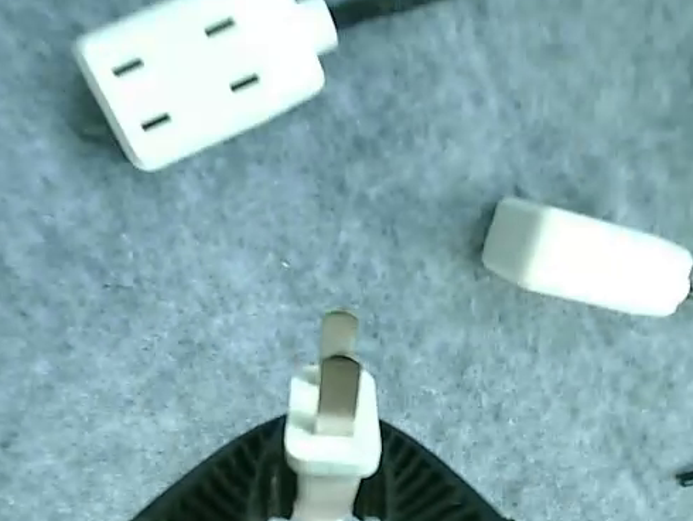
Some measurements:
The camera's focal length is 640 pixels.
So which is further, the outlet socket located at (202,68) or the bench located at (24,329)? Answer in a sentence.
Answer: Between the bench located at (24,329) and the outlet socket located at (202,68), the one that lies farther from the camera is the bench.
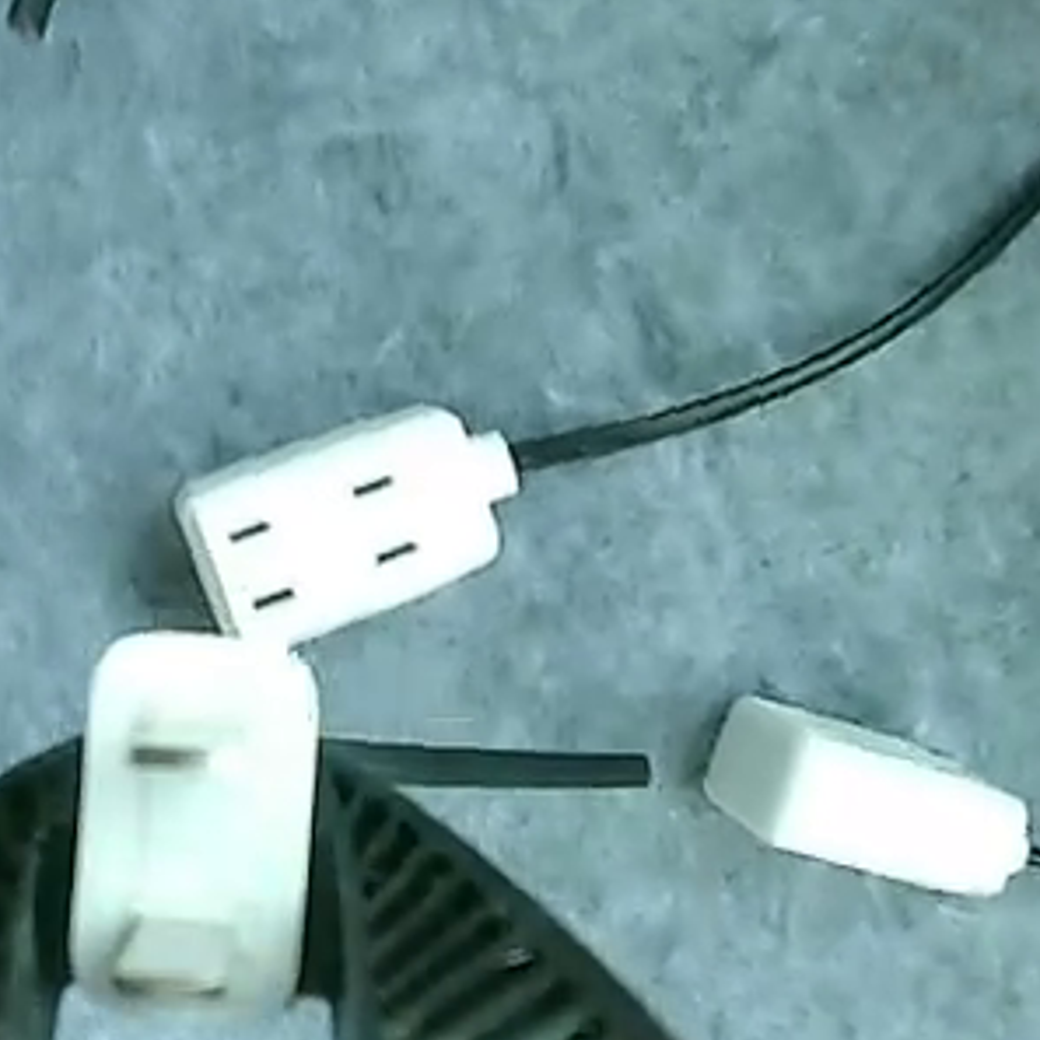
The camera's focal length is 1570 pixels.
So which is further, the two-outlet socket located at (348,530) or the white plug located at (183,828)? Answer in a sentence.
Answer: Between the white plug located at (183,828) and the two-outlet socket located at (348,530), the one that lies farther from the camera is the two-outlet socket.
